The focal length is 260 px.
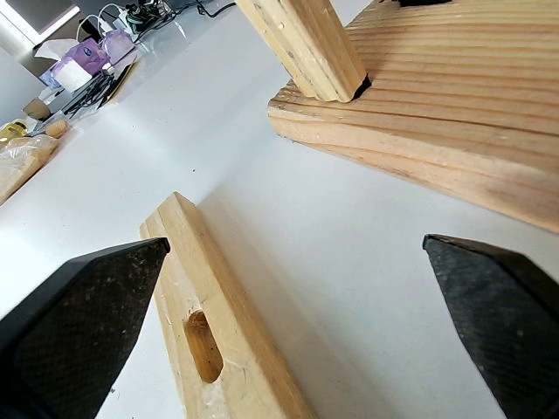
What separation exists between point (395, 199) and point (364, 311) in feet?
0.19

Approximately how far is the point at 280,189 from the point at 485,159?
4.42 inches

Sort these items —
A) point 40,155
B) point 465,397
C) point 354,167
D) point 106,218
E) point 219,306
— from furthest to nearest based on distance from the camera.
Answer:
point 40,155 → point 106,218 → point 354,167 → point 219,306 → point 465,397

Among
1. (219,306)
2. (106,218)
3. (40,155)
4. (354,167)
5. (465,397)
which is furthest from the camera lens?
(40,155)

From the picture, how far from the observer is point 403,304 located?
0.346ft

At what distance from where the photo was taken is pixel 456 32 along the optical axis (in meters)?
0.14

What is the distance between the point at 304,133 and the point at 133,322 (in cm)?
14.6

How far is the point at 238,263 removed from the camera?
0.16 meters

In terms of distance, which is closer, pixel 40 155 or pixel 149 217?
pixel 149 217

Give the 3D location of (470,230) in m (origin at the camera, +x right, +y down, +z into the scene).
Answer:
(0.077, 0.002, 0.111)

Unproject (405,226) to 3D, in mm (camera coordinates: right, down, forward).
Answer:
(56, 0, 124)

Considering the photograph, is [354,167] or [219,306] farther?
[354,167]

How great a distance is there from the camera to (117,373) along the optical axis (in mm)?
70

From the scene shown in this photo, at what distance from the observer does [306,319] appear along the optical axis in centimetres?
11.9

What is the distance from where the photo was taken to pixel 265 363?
98 mm

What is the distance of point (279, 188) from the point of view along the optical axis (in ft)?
0.59

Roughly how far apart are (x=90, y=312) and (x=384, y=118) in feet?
0.45

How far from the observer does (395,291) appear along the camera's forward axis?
0.360 ft

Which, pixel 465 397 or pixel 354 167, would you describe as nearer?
pixel 465 397

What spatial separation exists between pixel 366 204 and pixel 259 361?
92mm

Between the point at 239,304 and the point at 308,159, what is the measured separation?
0.11m

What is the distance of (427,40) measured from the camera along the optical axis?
0.491 ft

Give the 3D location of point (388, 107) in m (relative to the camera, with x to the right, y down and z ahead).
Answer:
(0.051, -0.059, 0.132)
